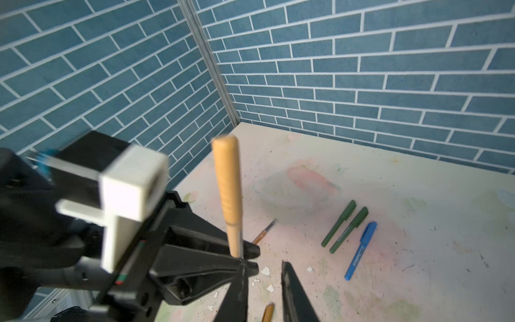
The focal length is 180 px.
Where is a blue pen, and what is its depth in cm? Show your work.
Pixel: (371, 227)
Edges: (346, 279), (374, 221)
Apparent span = sqrt((374 - 346)^2 + (279 - 221)^2) = 64 px
True span: about 13.9 cm
Distance from the camera = focal length * true span / apparent span = 180 * 13.9 / 64 = 39.1 cm
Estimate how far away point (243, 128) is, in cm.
86.0
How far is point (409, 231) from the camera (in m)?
0.397
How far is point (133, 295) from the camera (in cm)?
11.3
